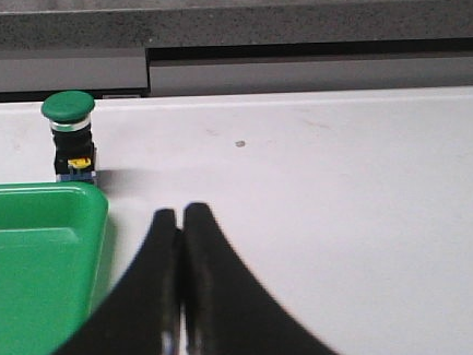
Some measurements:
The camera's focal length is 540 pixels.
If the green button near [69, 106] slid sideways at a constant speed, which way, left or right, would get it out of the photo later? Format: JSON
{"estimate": "right"}
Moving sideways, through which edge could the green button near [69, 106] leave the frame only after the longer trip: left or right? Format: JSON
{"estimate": "right"}
